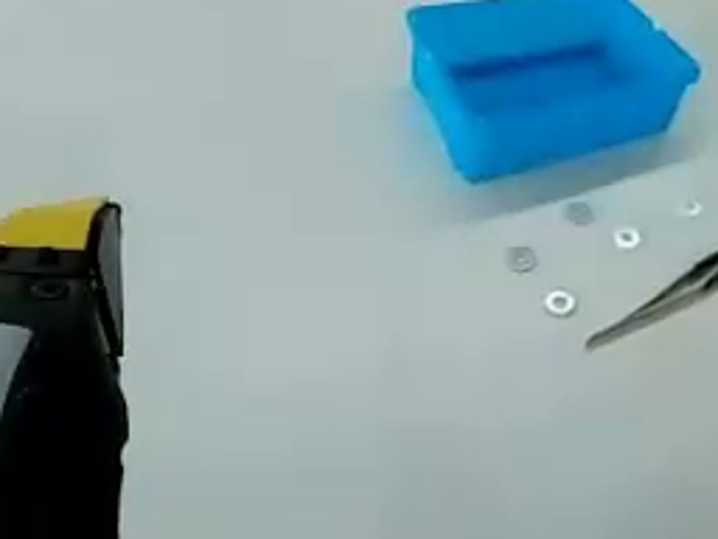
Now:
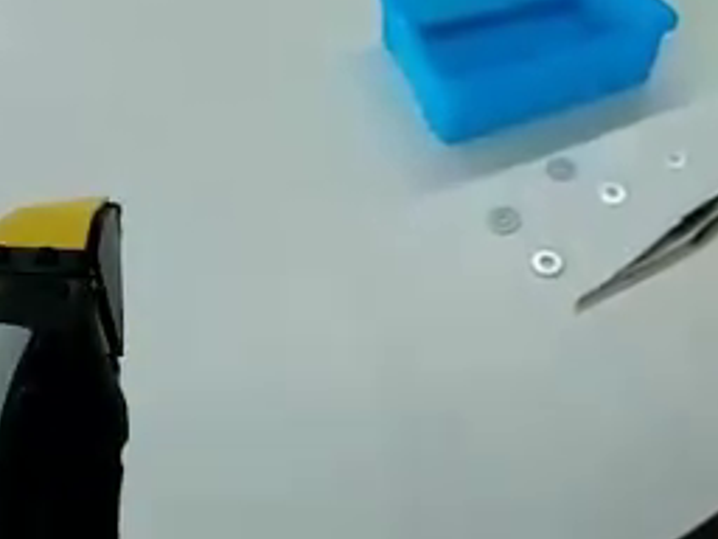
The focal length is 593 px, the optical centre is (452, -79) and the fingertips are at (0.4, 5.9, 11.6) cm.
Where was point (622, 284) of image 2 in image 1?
[633, 326]
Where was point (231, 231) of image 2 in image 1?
[249, 253]
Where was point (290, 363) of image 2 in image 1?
[301, 385]
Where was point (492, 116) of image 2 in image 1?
[515, 158]
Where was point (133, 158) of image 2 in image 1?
[151, 171]
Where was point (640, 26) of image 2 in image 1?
[663, 77]
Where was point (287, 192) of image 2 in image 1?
[309, 220]
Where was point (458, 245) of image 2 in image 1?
[474, 282]
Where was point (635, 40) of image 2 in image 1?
[657, 90]
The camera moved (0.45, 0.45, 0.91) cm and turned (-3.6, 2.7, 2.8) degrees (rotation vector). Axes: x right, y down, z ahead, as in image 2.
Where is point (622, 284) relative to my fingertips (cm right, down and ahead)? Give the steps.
In image 1: (633, 326)
Lens distortion: too large to triangulate
Depth ~ 24.4 cm
Right of the camera ~ 8.4 cm
Down from the camera ~ 17.8 cm
Offset = (right, down, depth) - fingertips = (8.4, 17.8, 24.4) - (0.4, 5.9, 11.6) = (8.0, 11.9, 12.8) cm
Would the fingertips close on that exact spot? no
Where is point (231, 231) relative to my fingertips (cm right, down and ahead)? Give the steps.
In image 1: (249, 253)
Lens distortion: too large to triangulate
Depth ~ 25.8 cm
Right of the camera ~ -11.3 cm
Down from the camera ~ 15.8 cm
Offset = (right, down, depth) - fingertips = (-11.3, 15.8, 25.8) - (0.4, 5.9, 11.6) = (-11.7, 9.9, 14.2) cm
Would the fingertips close on that exact spot? no
